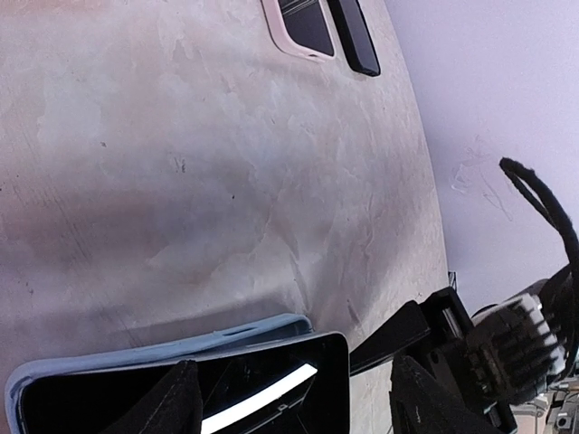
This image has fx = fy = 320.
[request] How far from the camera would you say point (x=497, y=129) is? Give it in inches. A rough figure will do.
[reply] 21 in
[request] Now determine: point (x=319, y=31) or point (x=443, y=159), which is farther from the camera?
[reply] point (x=443, y=159)
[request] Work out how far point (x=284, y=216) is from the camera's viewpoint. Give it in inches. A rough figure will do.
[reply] 7 in
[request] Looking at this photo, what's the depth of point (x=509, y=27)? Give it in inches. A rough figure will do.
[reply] 18 in
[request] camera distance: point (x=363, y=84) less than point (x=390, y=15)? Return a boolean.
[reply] true
